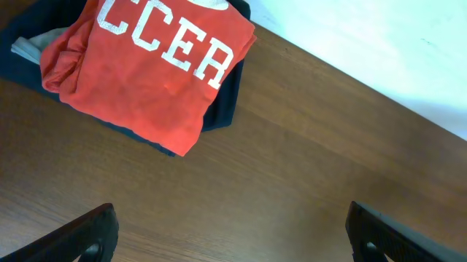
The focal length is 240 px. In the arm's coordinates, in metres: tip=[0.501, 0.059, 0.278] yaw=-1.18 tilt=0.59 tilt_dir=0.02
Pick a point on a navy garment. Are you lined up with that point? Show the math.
Navy garment: at (222, 109)
Spot straight below the gripper: (190, 168)
Offset right in the picture ~ 0.046 m
Offset up in the picture ~ 0.093 m
Picture right, in the arm's axes = (cos(yaw), sin(yaw)) = (cos(-1.18), sin(-1.18)) = (0.381, -0.925)
Picture up, in the arm's axes = (-sin(yaw), cos(yaw)) = (0.925, 0.381)
Move = offset right * picture right + offset up * picture up = 0.046 * (0.381, -0.925) + 0.093 * (0.925, 0.381) = (0.104, -0.007) m
Goal = tip + move = (0.501, 0.059) + (0.104, -0.007) = (0.605, 0.052) m
Length of the move = sqrt(0.104**2 + (-0.007)**2) = 0.104 m
Lined up (within 0.02 m)? 0.104 >= 0.02, so no
